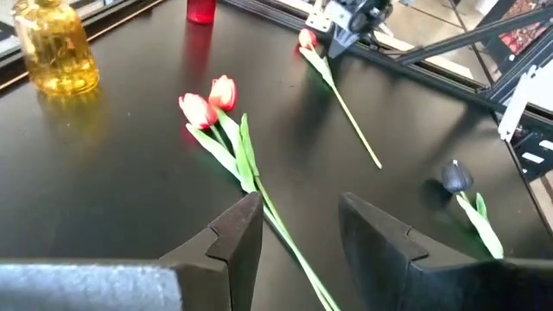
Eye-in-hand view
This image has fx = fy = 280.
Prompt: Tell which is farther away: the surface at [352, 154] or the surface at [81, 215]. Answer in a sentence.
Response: My answer is the surface at [352, 154].

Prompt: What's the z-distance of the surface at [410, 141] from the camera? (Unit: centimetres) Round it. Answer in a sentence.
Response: I'd estimate 45 centimeters.

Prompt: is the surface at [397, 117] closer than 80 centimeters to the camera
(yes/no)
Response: Yes

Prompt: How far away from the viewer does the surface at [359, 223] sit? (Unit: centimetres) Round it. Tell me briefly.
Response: Roughly 8 centimeters from the viewpoint.

